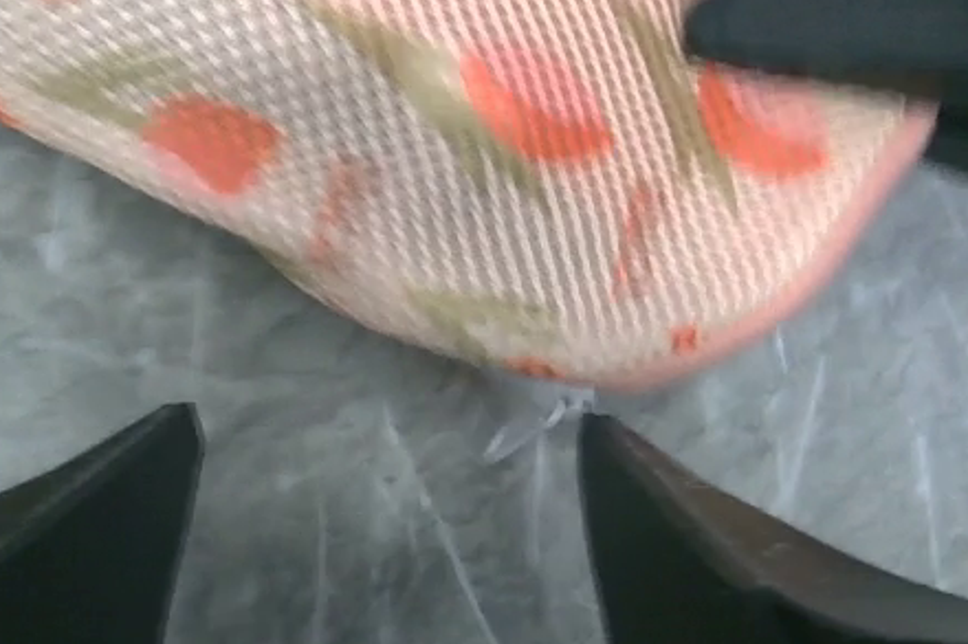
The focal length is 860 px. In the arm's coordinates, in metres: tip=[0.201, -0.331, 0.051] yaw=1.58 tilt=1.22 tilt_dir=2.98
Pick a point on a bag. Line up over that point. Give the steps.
Bag: at (383, 58)
Going straight down, the gripper lands at: (324, 455)
Offset right in the picture ≈ -0.010 m, after correcting for the viewing angle (in raw pixels, the point is right of the landing spot)
Offset up in the picture ≈ 0.059 m
Picture right, in the arm's axes = (cos(yaw), sin(yaw)) = (cos(1.58), sin(1.58)) = (-0.009, 1.000)
Picture up, in the arm's axes = (-sin(yaw), cos(yaw)) = (-1.000, -0.009)
Move = offset right × picture right + offset up × picture up = -0.010 × (-0.009, 1.000) + 0.059 × (-1.000, -0.009) = (-0.059, -0.011) m
Target = tip + move = (0.201, -0.331) + (-0.059, -0.011) = (0.142, -0.342) m
Length of the move = √((-0.059)² + (-0.011)²) = 0.060 m
Already lined up (within 0.02 m)? 0.060 ≥ 0.02, so no
